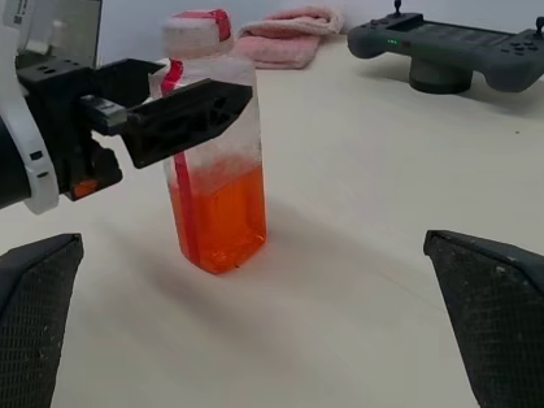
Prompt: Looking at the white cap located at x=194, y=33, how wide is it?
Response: Approximately 2.8cm.

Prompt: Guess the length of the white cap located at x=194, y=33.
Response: It's about 3.9cm long.

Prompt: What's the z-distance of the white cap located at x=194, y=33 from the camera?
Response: Somewhere near 28.5cm.

